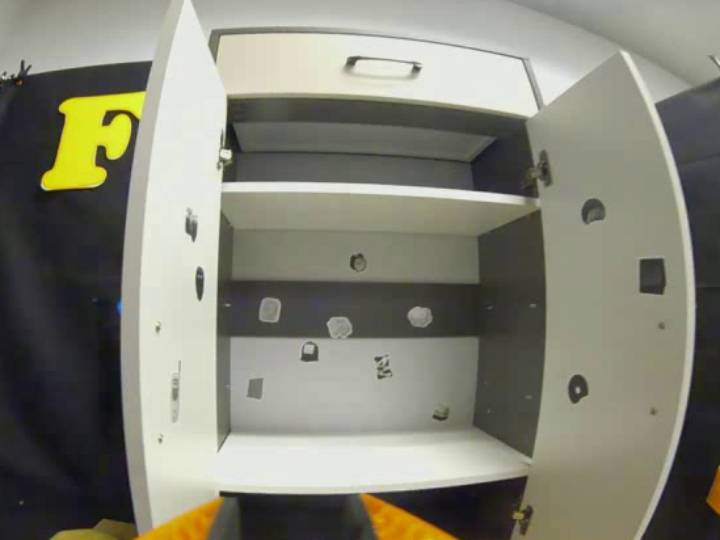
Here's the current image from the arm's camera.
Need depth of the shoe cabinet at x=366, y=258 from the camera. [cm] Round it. approximately 84 cm
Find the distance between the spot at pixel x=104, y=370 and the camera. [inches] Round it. approximately 31 in
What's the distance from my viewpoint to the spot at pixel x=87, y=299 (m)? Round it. approximately 0.79 m
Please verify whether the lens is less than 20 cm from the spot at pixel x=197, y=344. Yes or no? no
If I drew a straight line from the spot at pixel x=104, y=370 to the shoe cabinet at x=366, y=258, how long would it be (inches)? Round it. approximately 25 in
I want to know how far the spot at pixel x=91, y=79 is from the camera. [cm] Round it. approximately 88 cm
